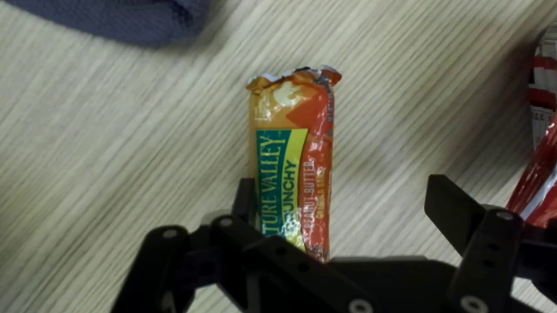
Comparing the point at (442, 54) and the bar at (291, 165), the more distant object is the point at (442, 54).
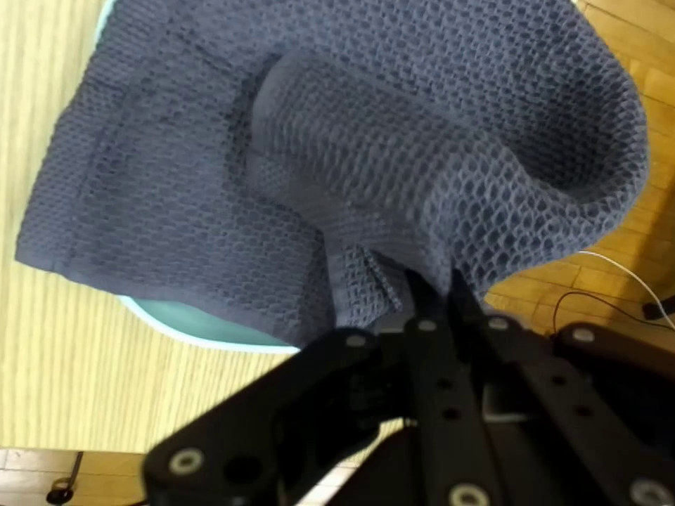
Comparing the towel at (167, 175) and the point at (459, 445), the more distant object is the towel at (167, 175).
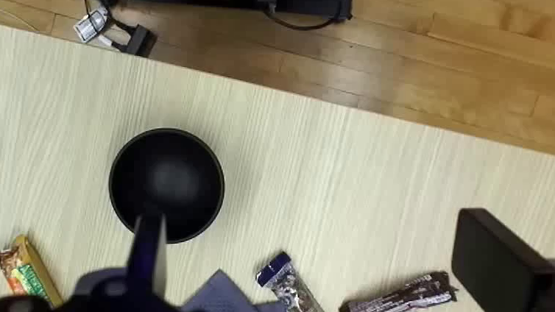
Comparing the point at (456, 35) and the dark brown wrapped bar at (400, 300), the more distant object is the point at (456, 35).
